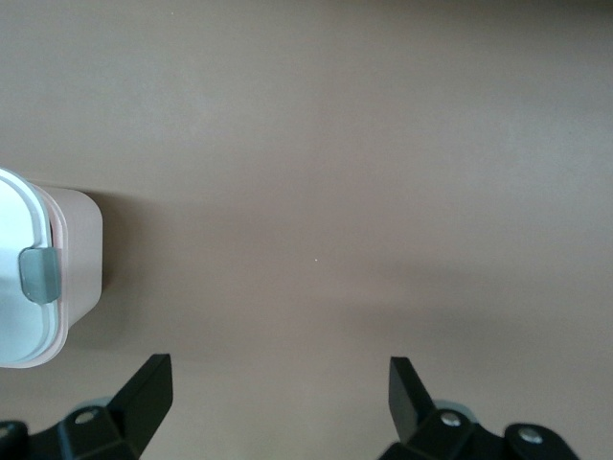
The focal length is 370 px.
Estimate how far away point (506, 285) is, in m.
0.59
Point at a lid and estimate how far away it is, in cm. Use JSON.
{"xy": [29, 258], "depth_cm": 42.0}
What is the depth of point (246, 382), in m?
0.62
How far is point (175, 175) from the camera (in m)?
0.56
